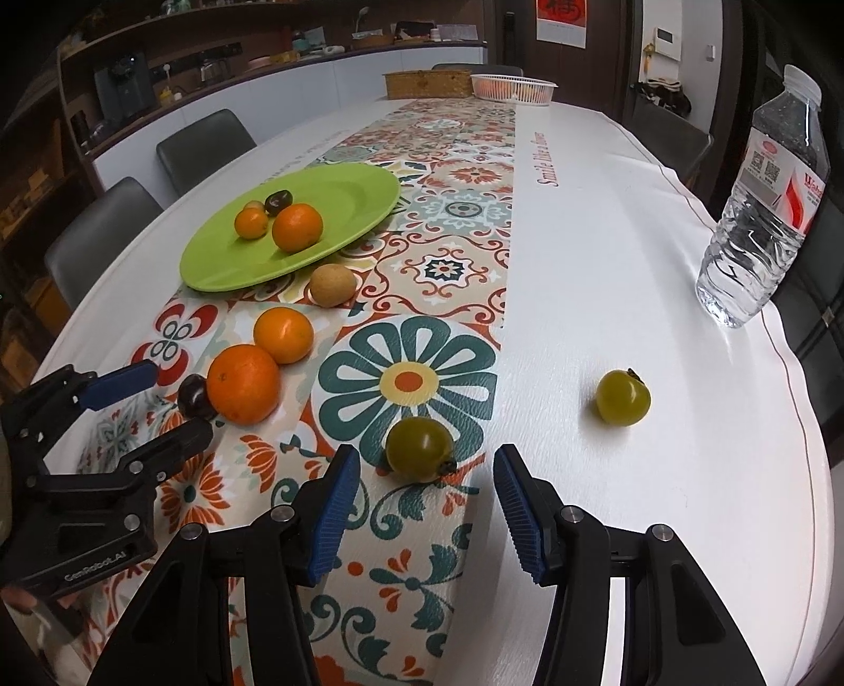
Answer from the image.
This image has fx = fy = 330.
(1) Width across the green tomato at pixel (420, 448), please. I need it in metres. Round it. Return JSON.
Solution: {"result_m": 0.03}
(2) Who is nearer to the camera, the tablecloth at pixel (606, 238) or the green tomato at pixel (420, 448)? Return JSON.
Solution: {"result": "green tomato"}
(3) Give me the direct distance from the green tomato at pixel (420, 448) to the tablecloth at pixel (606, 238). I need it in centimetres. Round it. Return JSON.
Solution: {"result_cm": 24}
